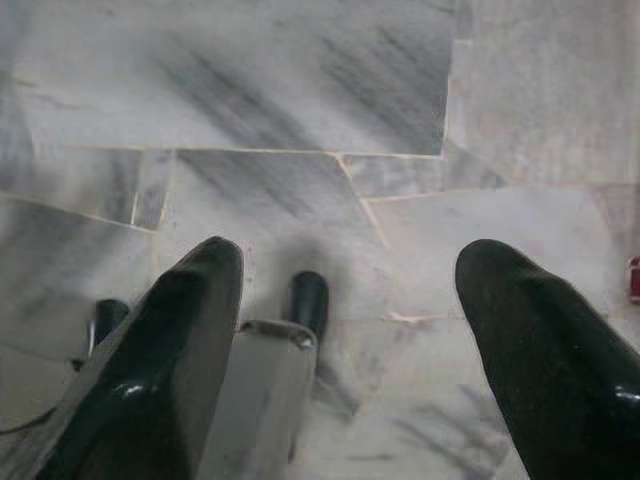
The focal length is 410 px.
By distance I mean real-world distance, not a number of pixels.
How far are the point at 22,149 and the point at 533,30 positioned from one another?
87.3 cm

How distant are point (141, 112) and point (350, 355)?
0.524 m

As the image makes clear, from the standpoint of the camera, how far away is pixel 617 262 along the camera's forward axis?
0.650m

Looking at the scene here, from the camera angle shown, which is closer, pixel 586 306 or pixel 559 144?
pixel 586 306

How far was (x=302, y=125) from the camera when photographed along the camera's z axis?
0.657 m

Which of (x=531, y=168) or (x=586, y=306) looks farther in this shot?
(x=531, y=168)

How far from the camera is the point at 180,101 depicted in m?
0.661

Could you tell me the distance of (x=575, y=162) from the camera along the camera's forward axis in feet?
2.159

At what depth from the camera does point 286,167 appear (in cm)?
65.4

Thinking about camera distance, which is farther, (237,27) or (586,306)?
(237,27)

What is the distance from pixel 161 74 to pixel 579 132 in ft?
2.287

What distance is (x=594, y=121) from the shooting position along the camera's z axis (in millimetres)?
662

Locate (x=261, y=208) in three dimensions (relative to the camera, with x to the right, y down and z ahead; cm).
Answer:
(-9.4, -3.6, 65.1)

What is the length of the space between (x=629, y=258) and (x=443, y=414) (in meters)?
0.394

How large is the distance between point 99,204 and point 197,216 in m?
0.164

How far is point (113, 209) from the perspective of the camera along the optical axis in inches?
25.78

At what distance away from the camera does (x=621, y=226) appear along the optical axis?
25.72 inches

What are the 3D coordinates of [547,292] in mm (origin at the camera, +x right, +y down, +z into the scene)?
(40, 11, 71)

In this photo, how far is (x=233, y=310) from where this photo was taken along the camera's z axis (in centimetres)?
9.6

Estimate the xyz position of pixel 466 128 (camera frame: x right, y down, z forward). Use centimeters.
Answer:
(24.0, -16.7, 65.8)

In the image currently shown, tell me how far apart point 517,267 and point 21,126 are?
0.815 m
